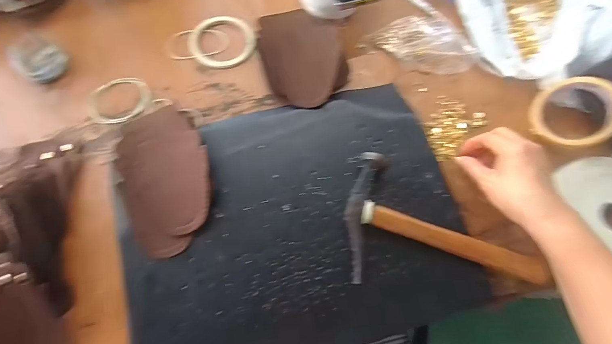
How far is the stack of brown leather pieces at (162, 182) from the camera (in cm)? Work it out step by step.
Edge pixels: (142, 115), (187, 247)
Real size ~ 17.3 cm
Size in pixels = sqrt((187 - 142)**2 + (247 - 115)**2) = 139 px
Focal length ~ 300 px
Distance = focal length * real size / size in pixels = 300 * 17.3 / 139 = 37.3 cm
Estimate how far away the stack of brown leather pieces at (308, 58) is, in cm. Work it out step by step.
Edge pixels: (303, 9), (303, 108)
Real size ~ 14.6 cm
Size in pixels = 108 - 9 = 99 px
Distance = focal length * real size / size in pixels = 300 * 14.6 / 99 = 44.2 cm
